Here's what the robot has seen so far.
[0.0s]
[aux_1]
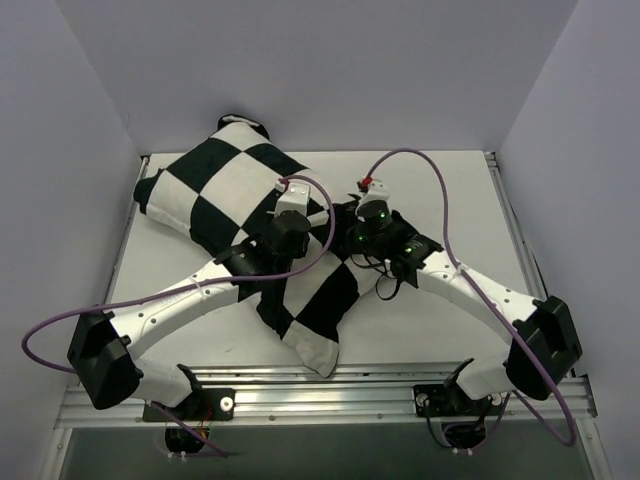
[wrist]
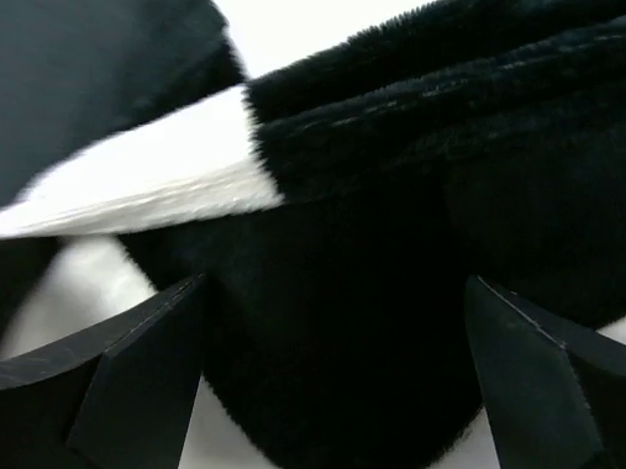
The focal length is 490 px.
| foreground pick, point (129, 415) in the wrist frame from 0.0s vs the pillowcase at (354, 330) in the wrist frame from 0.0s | point (129, 415) in the wrist frame from 0.0s |
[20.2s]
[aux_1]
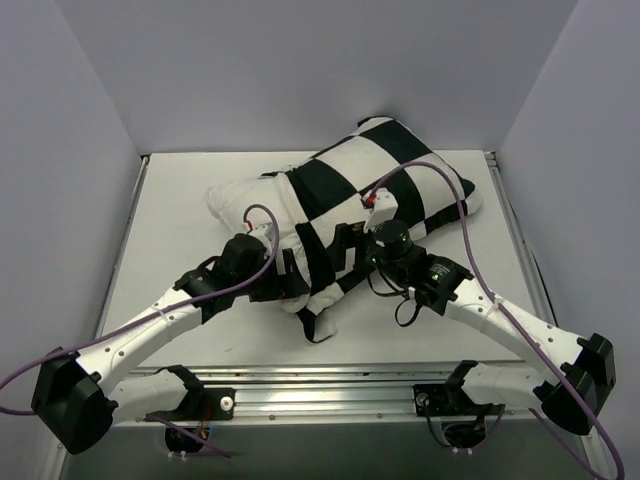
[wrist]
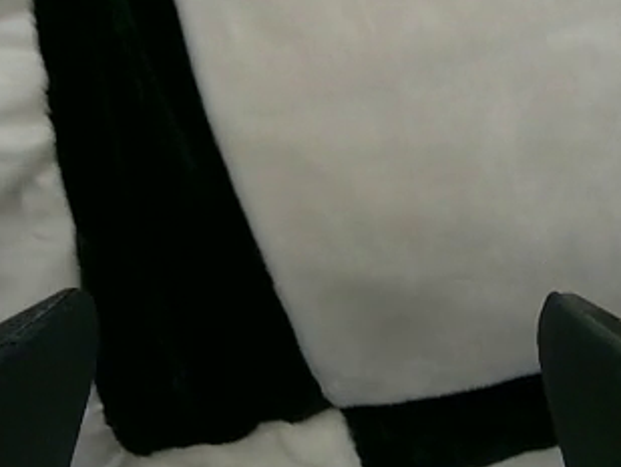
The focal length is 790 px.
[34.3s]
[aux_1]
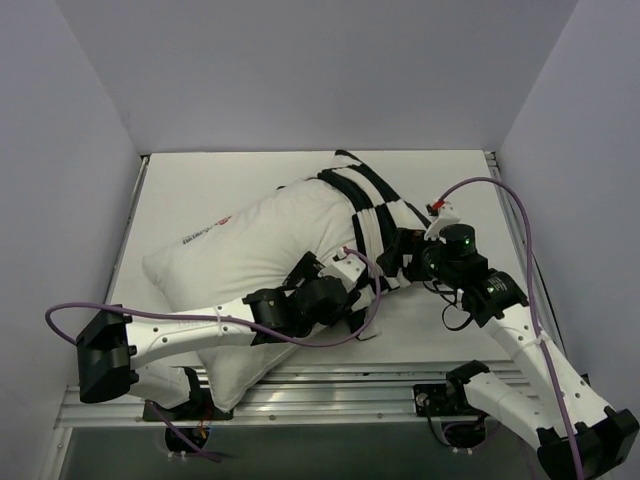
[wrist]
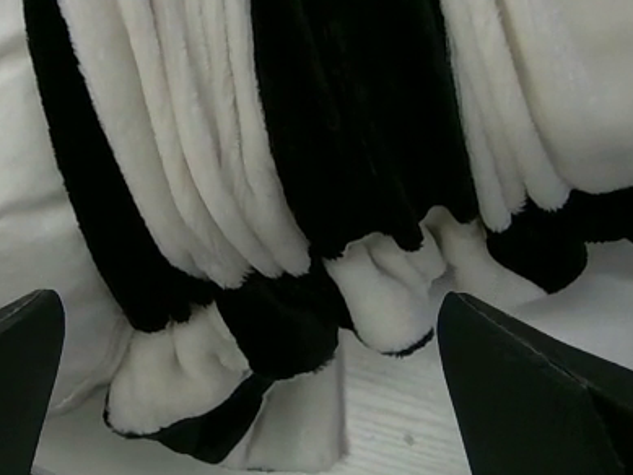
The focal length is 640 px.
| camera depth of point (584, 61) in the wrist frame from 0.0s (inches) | 5.0 |
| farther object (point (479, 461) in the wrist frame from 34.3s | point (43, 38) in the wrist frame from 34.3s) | point (43, 38) in the wrist frame from 34.3s |
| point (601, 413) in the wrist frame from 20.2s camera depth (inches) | 4.5 |
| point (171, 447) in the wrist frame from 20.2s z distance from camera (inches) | 10.2 |
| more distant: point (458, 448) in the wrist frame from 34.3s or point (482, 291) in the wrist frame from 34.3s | point (458, 448) in the wrist frame from 34.3s |
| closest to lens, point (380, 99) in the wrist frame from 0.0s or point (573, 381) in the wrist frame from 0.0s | point (573, 381) in the wrist frame from 0.0s |
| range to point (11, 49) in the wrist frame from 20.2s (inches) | 8.6 |
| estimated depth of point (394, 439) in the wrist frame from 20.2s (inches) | 10.2 |
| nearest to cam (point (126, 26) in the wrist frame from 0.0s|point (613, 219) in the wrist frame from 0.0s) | point (613, 219) in the wrist frame from 0.0s |
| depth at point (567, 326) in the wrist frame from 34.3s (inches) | 12.2 |
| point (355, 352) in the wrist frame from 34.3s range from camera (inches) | 13.3 |
